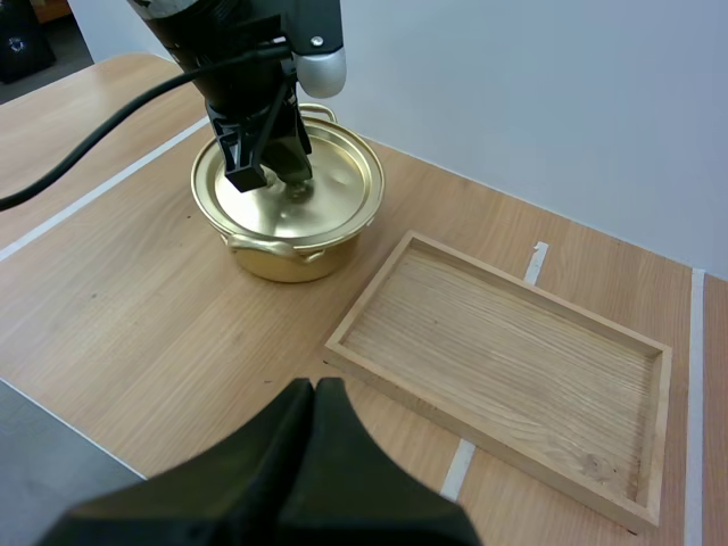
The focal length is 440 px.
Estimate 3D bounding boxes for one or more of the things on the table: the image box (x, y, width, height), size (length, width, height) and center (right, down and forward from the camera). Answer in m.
wooden tray: [325, 232, 346, 300]; [0.259, 0.163, 0.024]; [0.118, 0.072, 0.372] m

